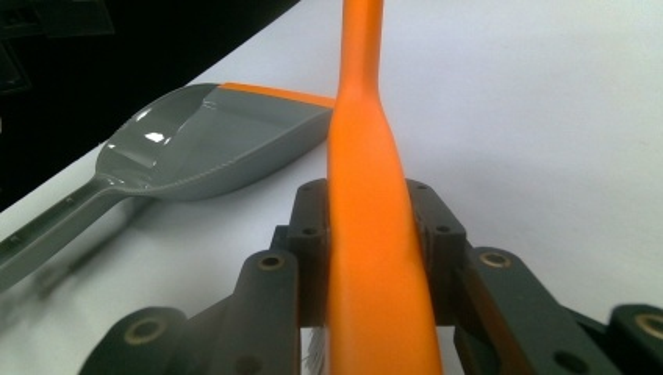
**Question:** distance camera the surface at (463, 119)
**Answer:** 19.5 cm, roughly.

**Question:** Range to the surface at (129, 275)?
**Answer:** It's about 19.8 cm away.

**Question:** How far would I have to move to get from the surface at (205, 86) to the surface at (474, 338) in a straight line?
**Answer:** Somewhere around 33.2 cm.

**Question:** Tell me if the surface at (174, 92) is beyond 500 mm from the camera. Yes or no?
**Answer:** no

